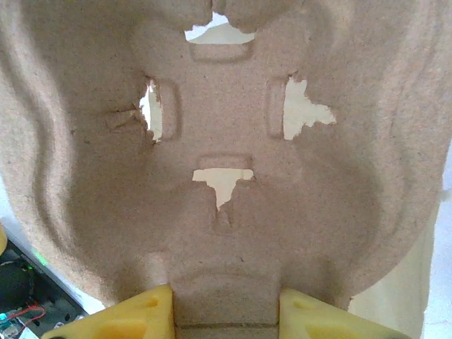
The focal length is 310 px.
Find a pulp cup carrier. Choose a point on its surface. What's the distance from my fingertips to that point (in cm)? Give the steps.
Where the fingertips would meet: pixel (227, 304), depth ≈ 9.4 cm
Pulp cup carrier: pixel (224, 120), depth ≈ 11.0 cm
Forward = object depth - fingertip depth = 11.0 - 9.4 = 1.6 cm
Right of the fingertips ≈ -0.1 cm
Down from the fingertips ≈ -5.9 cm
Straight-line distance = √(forward² + right² + down²) = √(1.6² + (-0.1)² + (-5.9)²) = 6.1 cm
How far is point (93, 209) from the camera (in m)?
0.086
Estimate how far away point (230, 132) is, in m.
0.111
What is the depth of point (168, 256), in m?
0.089
